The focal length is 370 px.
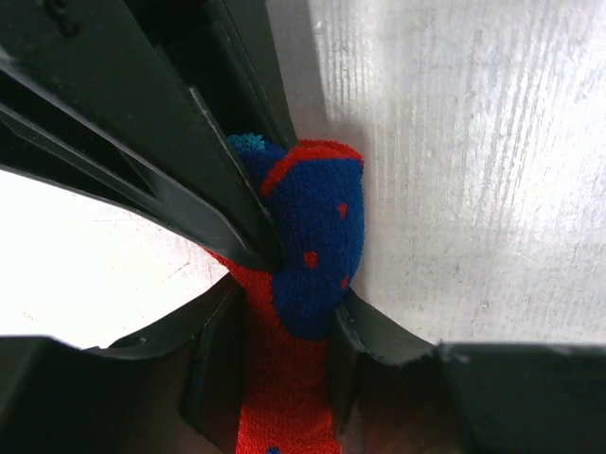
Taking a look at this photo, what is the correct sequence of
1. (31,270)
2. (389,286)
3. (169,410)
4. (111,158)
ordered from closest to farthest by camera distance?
(169,410)
(111,158)
(389,286)
(31,270)

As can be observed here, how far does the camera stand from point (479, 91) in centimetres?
11.9

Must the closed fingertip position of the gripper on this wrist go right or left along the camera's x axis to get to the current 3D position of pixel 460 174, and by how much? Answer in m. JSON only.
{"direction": "right", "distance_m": 0.061}

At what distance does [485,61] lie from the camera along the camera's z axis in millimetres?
115

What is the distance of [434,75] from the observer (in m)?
0.12

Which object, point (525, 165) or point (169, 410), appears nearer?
point (169, 410)

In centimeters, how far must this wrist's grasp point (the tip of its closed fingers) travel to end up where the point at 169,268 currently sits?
6.6

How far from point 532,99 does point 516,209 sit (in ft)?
0.12

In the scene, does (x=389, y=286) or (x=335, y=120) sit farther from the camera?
(x=389, y=286)

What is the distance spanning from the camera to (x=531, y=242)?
13.5 cm

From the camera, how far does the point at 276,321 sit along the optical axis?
0.11 meters

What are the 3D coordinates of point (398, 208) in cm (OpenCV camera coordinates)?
(3.7, -0.9, 14.1)

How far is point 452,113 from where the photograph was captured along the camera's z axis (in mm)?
124

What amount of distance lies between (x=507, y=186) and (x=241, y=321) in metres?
0.10

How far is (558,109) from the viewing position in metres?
0.12

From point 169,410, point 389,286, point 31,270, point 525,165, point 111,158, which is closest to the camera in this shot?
point 169,410

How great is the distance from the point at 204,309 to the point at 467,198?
3.85 inches

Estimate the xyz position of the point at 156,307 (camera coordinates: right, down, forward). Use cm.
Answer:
(-7.5, 4.0, 19.2)

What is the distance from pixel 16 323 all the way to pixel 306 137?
216mm

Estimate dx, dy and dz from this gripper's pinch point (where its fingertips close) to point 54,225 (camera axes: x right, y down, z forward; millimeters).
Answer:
(-119, -20, 36)

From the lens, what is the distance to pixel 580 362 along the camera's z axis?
1.30 inches

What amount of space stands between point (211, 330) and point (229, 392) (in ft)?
0.11

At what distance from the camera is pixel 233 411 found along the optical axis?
0.11 meters

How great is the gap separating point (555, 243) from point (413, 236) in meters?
0.05

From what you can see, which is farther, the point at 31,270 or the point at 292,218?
the point at 31,270

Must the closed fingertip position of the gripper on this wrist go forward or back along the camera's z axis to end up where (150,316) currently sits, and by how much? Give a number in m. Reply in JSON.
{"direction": "forward", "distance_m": 0.046}

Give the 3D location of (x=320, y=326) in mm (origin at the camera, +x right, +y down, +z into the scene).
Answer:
(6, 29, 114)
